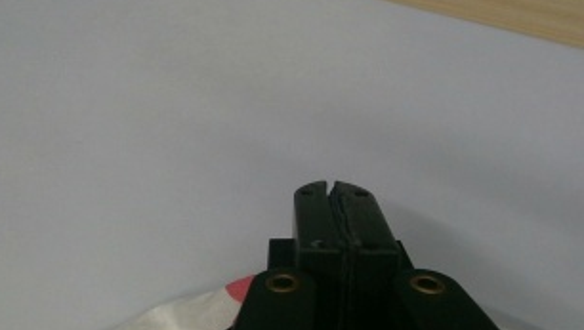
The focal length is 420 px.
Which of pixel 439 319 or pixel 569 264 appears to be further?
pixel 569 264

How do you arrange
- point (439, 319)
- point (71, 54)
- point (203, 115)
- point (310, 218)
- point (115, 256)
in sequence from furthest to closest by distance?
1. point (71, 54)
2. point (203, 115)
3. point (115, 256)
4. point (310, 218)
5. point (439, 319)

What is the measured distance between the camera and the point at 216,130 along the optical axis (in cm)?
17.4

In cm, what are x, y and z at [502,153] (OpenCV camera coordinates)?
(7.7, -0.4, 15.2)

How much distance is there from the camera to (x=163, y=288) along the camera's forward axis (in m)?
0.140

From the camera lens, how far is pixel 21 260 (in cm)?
15.3

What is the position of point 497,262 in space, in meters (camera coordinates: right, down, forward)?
(0.066, 0.031, 0.132)

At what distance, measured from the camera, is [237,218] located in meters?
0.151

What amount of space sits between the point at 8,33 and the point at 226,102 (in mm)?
142

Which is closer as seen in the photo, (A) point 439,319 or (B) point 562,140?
(A) point 439,319

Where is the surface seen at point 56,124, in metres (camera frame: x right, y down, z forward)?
(-0.107, -0.018, 0.187)

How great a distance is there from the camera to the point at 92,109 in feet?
0.621

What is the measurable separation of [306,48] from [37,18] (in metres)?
0.156

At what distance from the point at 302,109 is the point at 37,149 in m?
0.118

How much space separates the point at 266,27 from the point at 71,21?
110mm

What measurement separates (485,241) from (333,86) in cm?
8.6

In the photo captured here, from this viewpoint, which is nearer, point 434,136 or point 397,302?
point 397,302

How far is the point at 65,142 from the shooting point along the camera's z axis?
0.595 ft

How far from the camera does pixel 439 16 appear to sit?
7.63 inches

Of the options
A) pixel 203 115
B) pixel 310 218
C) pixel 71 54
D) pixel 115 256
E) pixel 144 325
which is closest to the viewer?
pixel 310 218

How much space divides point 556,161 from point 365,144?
0.067 meters

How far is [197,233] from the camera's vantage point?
0.150 metres

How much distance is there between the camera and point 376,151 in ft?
0.522
